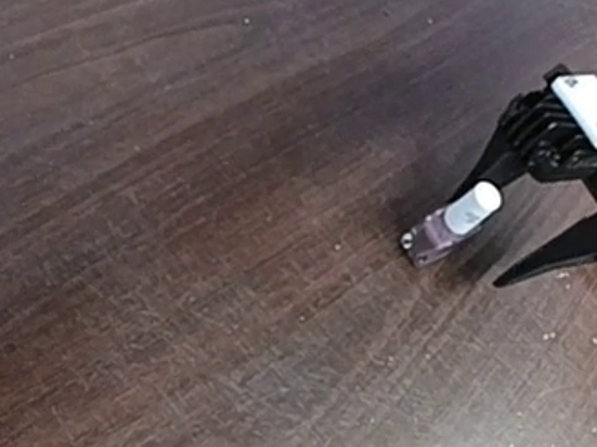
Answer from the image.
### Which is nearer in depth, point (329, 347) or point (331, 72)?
point (329, 347)

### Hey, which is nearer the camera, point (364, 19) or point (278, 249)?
point (278, 249)

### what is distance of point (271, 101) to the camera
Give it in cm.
36.2

